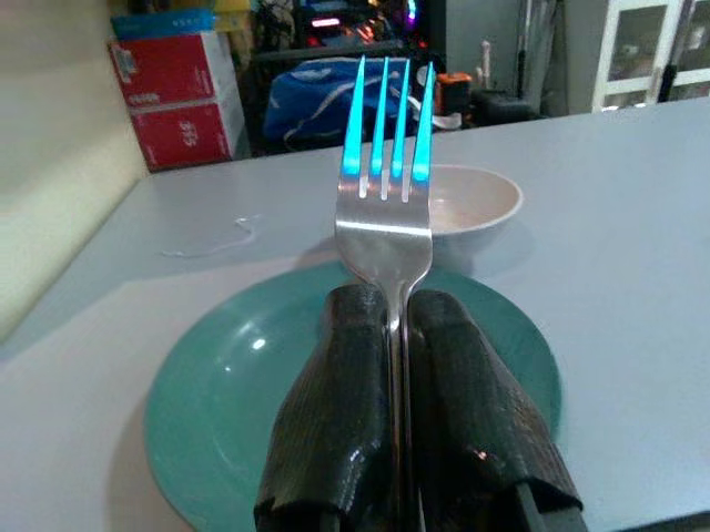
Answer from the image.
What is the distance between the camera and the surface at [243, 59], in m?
Around 1.08 metres
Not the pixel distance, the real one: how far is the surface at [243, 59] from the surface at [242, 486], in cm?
Around 108 centimetres
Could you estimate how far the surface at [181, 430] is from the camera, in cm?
Around 23 centimetres
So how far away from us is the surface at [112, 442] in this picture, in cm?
Around 26 centimetres
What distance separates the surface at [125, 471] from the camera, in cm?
Around 24 centimetres
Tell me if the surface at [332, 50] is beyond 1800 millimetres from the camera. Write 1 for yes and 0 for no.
0
